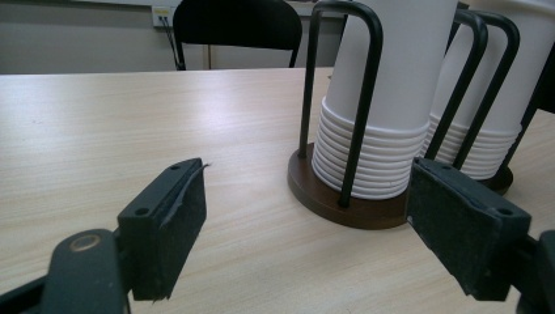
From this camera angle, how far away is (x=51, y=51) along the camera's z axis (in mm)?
1206

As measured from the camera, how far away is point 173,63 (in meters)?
1.43

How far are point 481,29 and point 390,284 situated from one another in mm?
151

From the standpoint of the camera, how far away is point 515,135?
0.714ft

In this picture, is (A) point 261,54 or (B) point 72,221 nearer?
(B) point 72,221

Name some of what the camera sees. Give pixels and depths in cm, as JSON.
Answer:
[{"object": "holder", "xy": [327, 196], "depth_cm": 19.9}]

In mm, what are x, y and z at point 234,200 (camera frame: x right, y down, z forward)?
(-31, 31, 205)

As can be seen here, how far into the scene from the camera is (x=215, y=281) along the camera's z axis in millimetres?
149

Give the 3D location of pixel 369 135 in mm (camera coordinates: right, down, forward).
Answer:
(57, -14, 175)

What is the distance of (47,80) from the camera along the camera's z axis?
1.264 ft

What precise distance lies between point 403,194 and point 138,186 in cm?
19.6

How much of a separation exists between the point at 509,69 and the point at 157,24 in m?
1.45

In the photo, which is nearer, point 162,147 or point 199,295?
point 199,295

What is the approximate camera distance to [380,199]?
0.20 metres

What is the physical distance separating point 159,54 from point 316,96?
4.022 ft

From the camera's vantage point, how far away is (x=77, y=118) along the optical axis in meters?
0.30

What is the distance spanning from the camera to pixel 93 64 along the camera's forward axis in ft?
4.24

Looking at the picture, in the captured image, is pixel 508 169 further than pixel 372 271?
Yes
